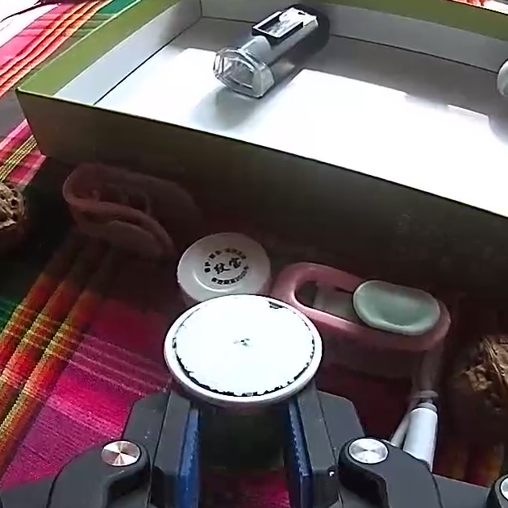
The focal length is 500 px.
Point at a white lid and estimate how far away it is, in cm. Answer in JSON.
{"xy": [237, 352], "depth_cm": 10.2}
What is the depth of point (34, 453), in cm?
12.5
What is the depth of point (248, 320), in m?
0.110
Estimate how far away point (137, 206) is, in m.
0.167
